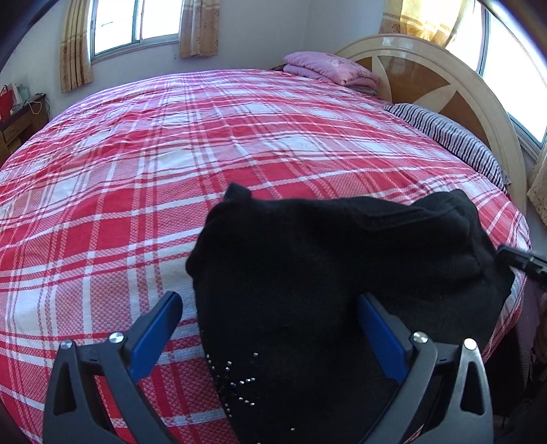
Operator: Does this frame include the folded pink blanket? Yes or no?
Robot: yes
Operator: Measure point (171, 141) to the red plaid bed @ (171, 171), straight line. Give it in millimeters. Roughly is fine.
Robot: about 82 mm
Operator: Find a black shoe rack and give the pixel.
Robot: no black shoe rack in this image
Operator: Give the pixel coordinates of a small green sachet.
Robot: can't see any small green sachet
